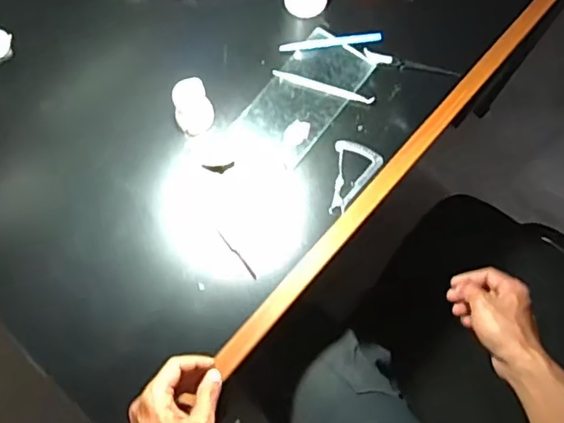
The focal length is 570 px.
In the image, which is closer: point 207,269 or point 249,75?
point 207,269

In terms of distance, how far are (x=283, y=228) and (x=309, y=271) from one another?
62mm

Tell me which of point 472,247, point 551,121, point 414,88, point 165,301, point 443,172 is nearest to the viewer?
point 165,301

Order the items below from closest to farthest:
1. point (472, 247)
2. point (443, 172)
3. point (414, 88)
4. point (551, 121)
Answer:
point (414, 88) → point (472, 247) → point (443, 172) → point (551, 121)

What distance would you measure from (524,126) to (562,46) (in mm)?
274

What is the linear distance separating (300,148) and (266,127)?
53 mm

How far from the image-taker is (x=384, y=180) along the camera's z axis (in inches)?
28.74

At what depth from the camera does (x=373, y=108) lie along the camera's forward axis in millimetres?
754

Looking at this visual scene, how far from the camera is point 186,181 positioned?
72.4 cm

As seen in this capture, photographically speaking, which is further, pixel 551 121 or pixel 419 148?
pixel 551 121

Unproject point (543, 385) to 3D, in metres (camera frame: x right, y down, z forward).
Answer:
(0.254, 0.168, 0.555)

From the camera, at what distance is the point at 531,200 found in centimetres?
179.5

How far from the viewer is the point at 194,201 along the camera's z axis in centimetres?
71.6

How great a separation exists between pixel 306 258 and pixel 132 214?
0.741ft

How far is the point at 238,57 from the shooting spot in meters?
0.781

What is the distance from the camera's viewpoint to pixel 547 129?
1678 mm

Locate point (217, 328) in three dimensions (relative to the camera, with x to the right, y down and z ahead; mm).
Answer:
(-76, 139, 676)

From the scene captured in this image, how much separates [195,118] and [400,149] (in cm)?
27.1

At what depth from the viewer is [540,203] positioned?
177.6 centimetres

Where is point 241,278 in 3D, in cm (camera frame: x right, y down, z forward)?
(-4.9, 8.2, 69.0)

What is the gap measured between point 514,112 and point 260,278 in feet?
4.370

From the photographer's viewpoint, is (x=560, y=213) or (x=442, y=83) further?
(x=560, y=213)

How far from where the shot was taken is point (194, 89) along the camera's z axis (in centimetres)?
70.1
